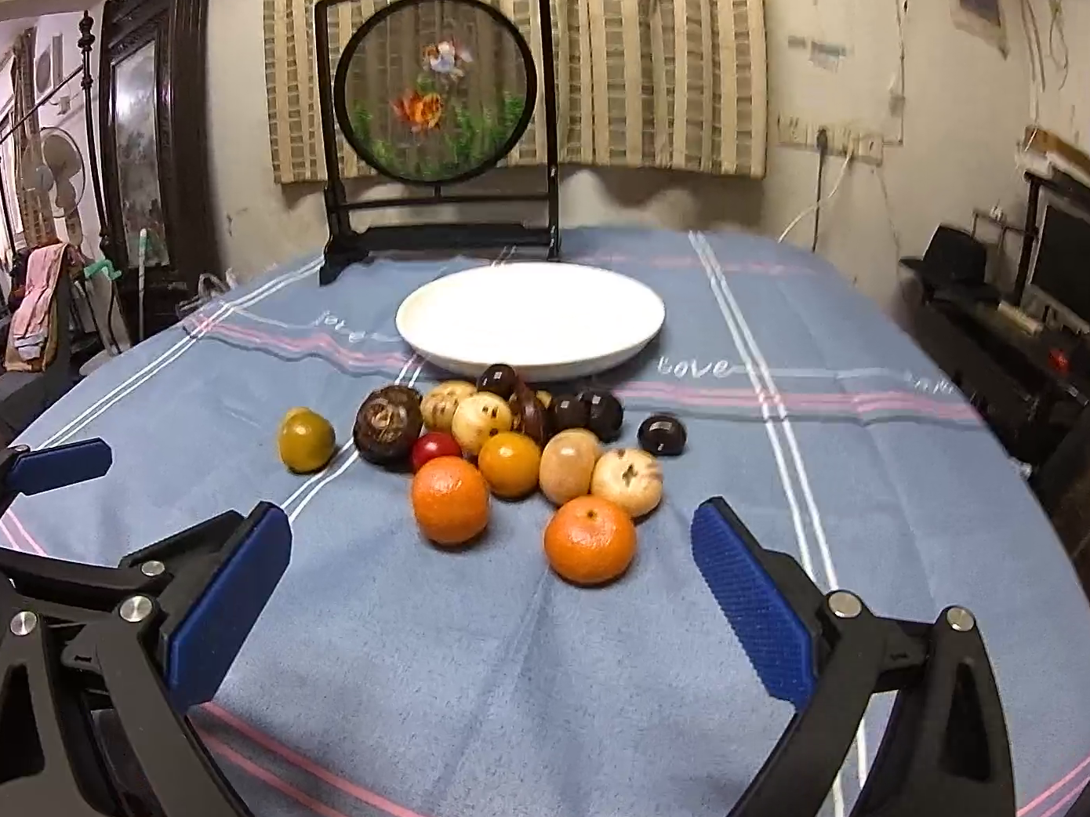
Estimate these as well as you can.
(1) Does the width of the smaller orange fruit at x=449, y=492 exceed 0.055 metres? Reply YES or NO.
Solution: NO
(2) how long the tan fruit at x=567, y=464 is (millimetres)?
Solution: Around 43 millimetres long.
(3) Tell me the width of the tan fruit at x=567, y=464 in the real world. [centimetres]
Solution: Roughly 2.9 centimetres.
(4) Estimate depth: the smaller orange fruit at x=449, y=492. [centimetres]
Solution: Depth: 23.1 centimetres.
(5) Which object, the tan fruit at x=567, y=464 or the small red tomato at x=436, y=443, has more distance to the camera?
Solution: I think the small red tomato.
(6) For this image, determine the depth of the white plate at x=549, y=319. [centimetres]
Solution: Roughly 49.2 centimetres.
